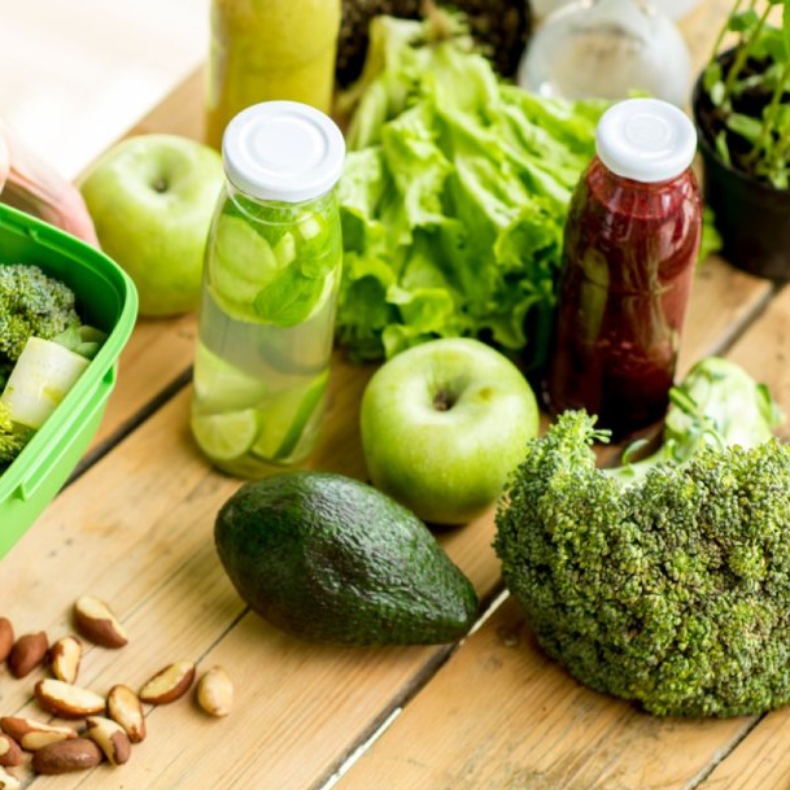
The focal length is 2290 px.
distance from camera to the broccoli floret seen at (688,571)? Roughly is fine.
The depth is 91 cm.
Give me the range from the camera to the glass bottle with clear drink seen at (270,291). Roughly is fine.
It's roughly 96 cm from the lens.
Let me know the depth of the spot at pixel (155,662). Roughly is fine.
The spot at pixel (155,662) sits about 97 cm away.
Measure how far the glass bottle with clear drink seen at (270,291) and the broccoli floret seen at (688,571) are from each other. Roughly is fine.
Roughly 21 cm.
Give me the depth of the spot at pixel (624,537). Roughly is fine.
91 cm.
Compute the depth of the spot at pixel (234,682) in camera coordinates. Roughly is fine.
96 cm or so.
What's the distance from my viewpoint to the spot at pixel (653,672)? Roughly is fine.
I'd say 93 cm.
